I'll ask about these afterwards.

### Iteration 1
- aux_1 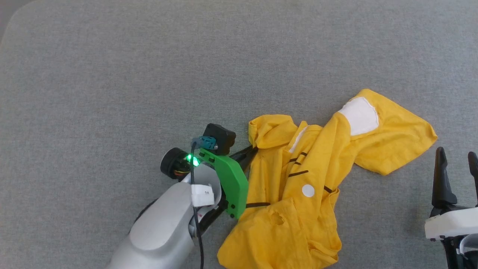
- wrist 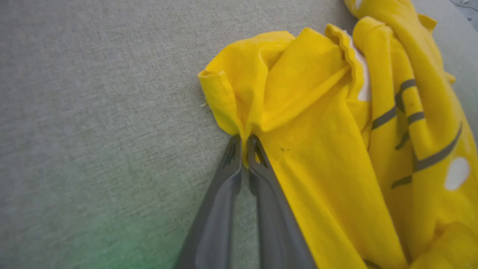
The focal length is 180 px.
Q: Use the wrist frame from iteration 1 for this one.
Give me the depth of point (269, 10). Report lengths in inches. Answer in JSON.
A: {"value_in": 5.7}
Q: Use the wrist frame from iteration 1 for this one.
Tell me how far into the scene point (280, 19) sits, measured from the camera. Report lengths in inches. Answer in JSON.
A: {"value_in": 5.7}

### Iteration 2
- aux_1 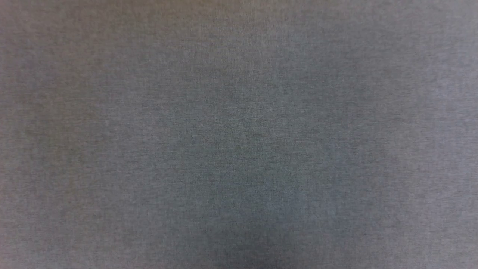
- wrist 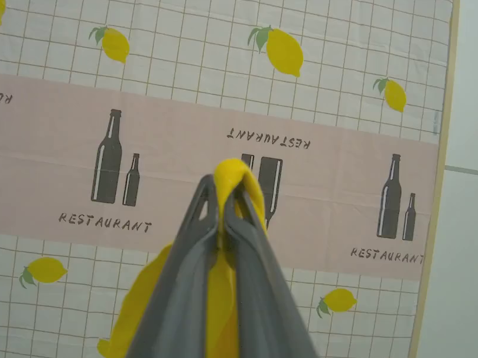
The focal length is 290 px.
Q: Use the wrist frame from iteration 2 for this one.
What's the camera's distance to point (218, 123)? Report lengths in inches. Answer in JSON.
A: {"value_in": 22.4}
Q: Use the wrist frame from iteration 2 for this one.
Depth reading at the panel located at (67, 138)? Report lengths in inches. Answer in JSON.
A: {"value_in": 20.2}
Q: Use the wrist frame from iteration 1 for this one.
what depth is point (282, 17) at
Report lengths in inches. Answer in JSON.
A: {"value_in": 5.8}
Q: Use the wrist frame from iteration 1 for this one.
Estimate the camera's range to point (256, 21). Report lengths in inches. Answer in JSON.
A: {"value_in": 5.4}
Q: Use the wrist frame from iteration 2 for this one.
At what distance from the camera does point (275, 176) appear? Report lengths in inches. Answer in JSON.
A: {"value_in": 23.5}
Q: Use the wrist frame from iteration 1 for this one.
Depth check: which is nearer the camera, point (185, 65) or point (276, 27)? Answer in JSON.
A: {"value": "point (185, 65)"}
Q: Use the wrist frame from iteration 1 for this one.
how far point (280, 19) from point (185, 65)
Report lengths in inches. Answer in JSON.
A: {"value_in": 3.4}
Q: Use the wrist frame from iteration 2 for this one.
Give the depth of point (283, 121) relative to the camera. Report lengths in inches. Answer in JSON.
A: {"value_in": 23.4}
